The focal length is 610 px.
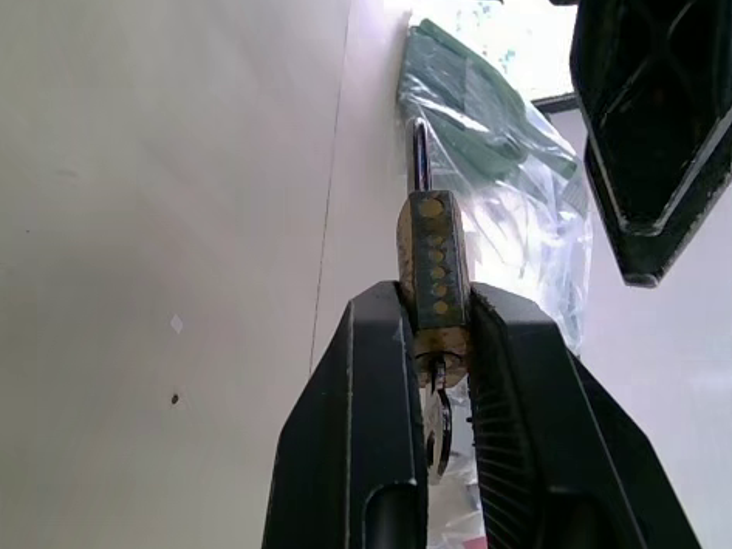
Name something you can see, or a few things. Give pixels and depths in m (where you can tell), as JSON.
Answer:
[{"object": "brass padlock", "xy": [430, 285], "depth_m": 0.094}, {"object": "key", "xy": [438, 424]}]

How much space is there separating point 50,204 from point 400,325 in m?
0.12

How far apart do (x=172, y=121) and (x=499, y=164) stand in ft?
1.18

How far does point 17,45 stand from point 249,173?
0.11m

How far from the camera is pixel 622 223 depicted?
0.335 ft

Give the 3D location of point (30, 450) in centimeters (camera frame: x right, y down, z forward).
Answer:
(-8.0, 4.2, 14.0)

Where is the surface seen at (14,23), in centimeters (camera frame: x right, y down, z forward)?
(-9.0, -6.4, 14.8)

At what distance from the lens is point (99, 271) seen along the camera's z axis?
0.17 metres

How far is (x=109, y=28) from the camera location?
0.601 ft

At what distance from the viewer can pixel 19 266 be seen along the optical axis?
0.467 feet

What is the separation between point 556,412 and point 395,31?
467 mm

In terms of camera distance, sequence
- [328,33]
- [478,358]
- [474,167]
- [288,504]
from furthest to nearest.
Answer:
1. [474,167]
2. [328,33]
3. [478,358]
4. [288,504]

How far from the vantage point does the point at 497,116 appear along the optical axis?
20.11 inches

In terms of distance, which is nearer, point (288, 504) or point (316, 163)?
point (288, 504)

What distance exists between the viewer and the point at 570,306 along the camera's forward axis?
1.794 feet

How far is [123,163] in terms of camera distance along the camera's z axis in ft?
0.60

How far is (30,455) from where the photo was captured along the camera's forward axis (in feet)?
0.46

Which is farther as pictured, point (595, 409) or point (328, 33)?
point (328, 33)
